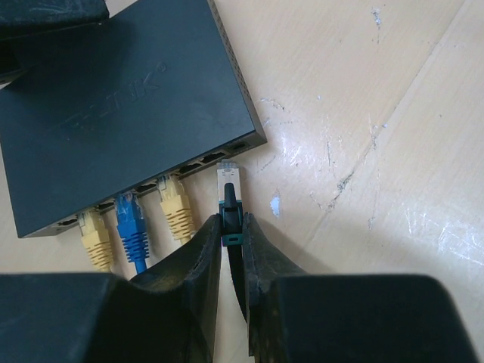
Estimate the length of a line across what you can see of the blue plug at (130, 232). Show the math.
Physical size ≈ 1.3 cm
Opposite edges: (120, 236), (145, 228)
Apparent size = √((145 - 120)² + (236 - 228)²) = 26 px
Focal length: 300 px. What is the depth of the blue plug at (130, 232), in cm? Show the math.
Distance from the camera = focal length × physical size / apparent size = 300 × 1.3 / 26 = 15.0 cm
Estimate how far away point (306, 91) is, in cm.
15.8
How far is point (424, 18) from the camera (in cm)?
14.4
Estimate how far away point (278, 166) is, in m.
0.159
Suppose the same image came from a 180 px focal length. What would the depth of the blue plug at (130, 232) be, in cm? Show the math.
Distance from the camera = focal length × physical size / apparent size = 180 × 1.3 / 26 = 9.0 cm
